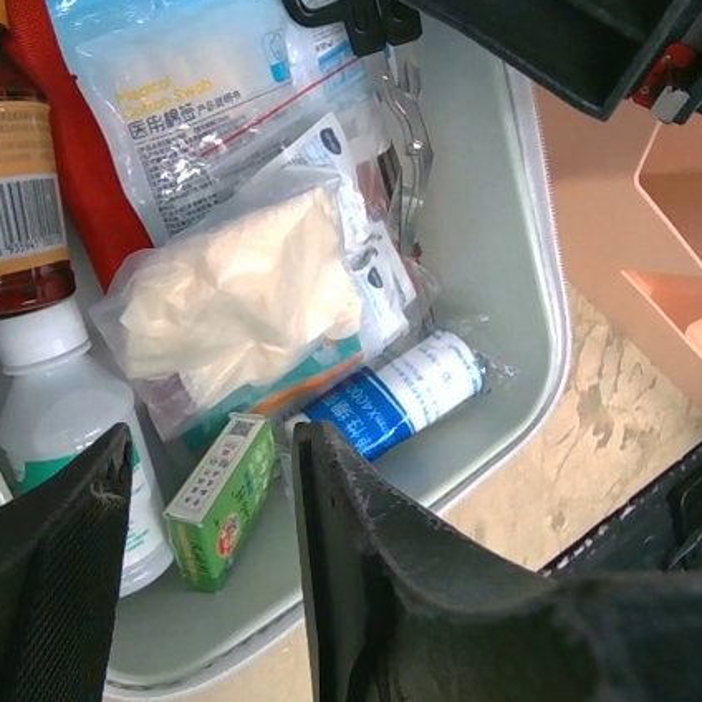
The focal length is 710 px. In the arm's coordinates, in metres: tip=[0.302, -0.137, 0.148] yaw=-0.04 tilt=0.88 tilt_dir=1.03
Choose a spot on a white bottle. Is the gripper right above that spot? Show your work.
White bottle: pixel (70, 398)
Where the gripper would land: (89, 372)
Gap right in the image ≈ -0.007 m
Gap up in the image ≈ -0.007 m
Image right, in the arm's axes = (cos(yaw), sin(yaw)) = (cos(-0.04), sin(-0.04)) = (0.999, -0.040)
Image up, in the arm's axes = (-sin(yaw), cos(yaw)) = (0.040, 0.999)
Move = gap right * image right + gap up * image up = -0.007 * (0.999, -0.040) + (-0.007) * (0.040, 0.999) = (-0.007, -0.007) m
Goal = tip + move = (0.302, -0.137) + (-0.007, -0.007) = (0.295, -0.144) m
Distance to move = sqrt((-0.007)^2 + (-0.007)^2) = 0.010 m
Lined up (within 0.02 m)? 0.010 < 0.02, so yes
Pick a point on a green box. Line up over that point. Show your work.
Green box: pixel (211, 510)
Where the gripper would land: (89, 372)
Gap right in the image ≈ 0.037 m
Gap up in the image ≈ -0.048 m
Image right, in the arm's axes = (cos(yaw), sin(yaw)) = (cos(-0.04), sin(-0.04)) = (0.999, -0.040)
Image up, in the arm's axes = (-sin(yaw), cos(yaw)) = (0.040, 0.999)
Move = gap right * image right + gap up * image up = 0.037 * (0.999, -0.040) + (-0.048) * (0.040, 0.999) = (0.035, -0.049) m
Goal = tip + move = (0.302, -0.137) + (0.035, -0.049) = (0.337, -0.186) m
Distance to move = sqrt(0.035^2 + (-0.049)^2) = 0.060 m
Lined up already (within 0.02 m)? 0.060 >= 0.02, so no
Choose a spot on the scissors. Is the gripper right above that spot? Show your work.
Scissors: pixel (383, 20)
Where the gripper would land: (89, 372)
Gap right in the image ≈ 0.106 m
Gap up in the image ≈ 0.124 m
Image right, in the arm's axes = (cos(yaw), sin(yaw)) = (cos(-0.04), sin(-0.04)) = (0.999, -0.040)
Image up, in the arm's axes = (-sin(yaw), cos(yaw)) = (0.040, 0.999)
Move = gap right * image right + gap up * image up = 0.106 * (0.999, -0.040) + 0.124 * (0.040, 0.999) = (0.111, 0.120) m
Goal = tip + move = (0.302, -0.137) + (0.111, 0.120) = (0.413, -0.017) m
Distance to move = sqrt(0.111^2 + 0.120^2) = 0.163 m
Lined up (within 0.02 m)? 0.163 >= 0.02, so no
